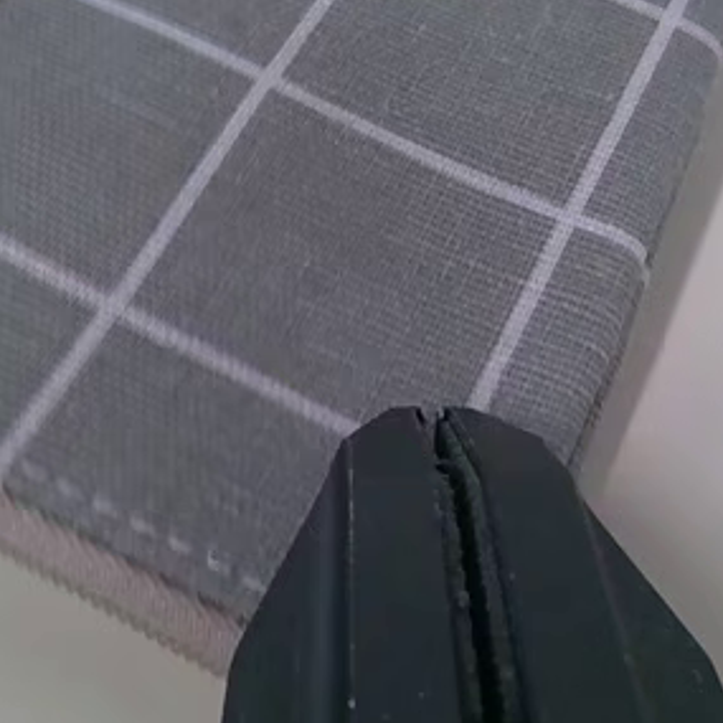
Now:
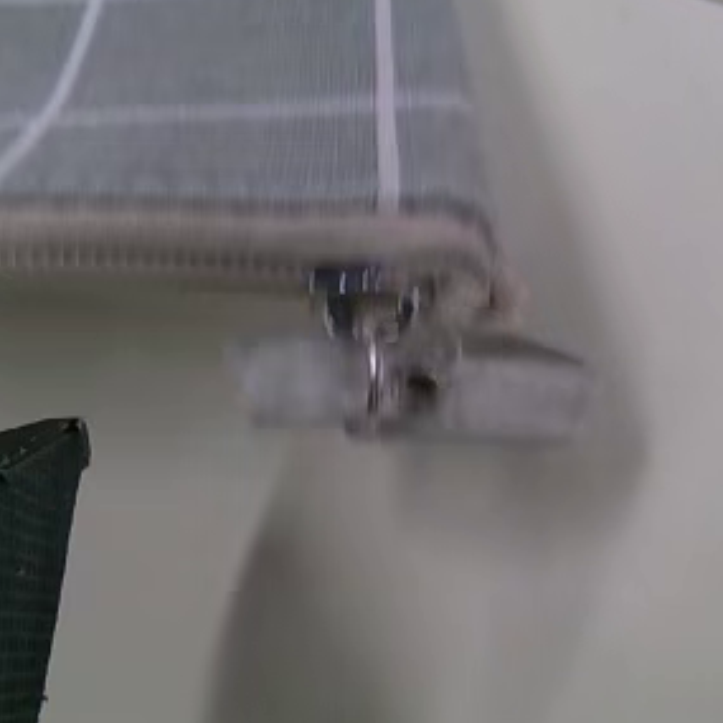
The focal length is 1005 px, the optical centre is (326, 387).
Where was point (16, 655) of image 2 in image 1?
on the gripper
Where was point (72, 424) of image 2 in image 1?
on the gripper
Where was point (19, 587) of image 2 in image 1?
on the gripper
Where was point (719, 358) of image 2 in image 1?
out of view
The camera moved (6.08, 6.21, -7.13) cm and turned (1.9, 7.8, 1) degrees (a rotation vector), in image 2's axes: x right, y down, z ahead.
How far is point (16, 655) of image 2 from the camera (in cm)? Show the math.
Match in image 1: it moves with the camera, so can't triangulate
Estimated depth ~ 8.0 cm
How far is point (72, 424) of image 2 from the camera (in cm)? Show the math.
Match in image 1: it moves with the camera, so can't triangulate
Estimated depth ~ 9.6 cm
